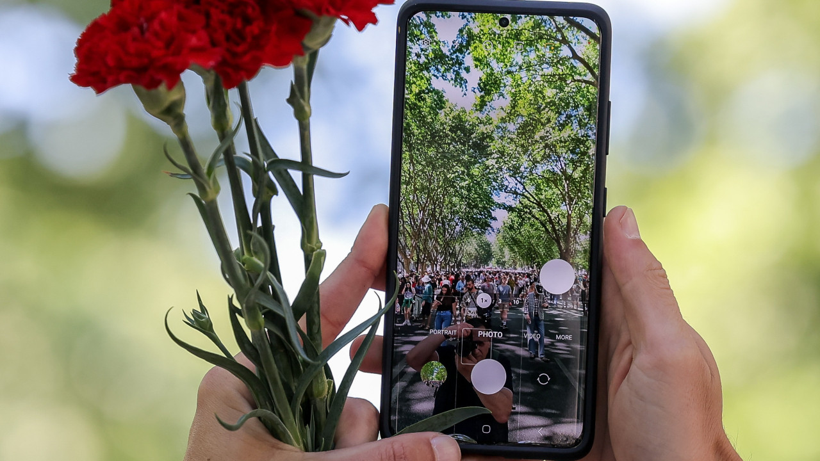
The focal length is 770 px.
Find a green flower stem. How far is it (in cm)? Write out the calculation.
Position in the image: (308, 184)
Opposite edges: (301, 58), (318, 346)
Size in pixels = sqrt((318 - 301)**2 + (346 - 58)**2) = 289 px
Actual size ~ 9.4 cm
Depth = focal length * actual size / size in pixels = 770 * 9.4 / 289 = 25.0 cm
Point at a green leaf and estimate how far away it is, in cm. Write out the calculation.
Position in the image: (348, 383)
Opposite edges: (321, 449), (389, 303)
Size in pixels = sqrt((389 - 321)**2 + (449 - 303)**2) = 161 px
Actual size ~ 5.8 cm
Depth = focal length * actual size / size in pixels = 770 * 5.8 / 161 = 27.7 cm
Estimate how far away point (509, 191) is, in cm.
37.1
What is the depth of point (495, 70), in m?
0.368
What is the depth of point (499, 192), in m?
0.372
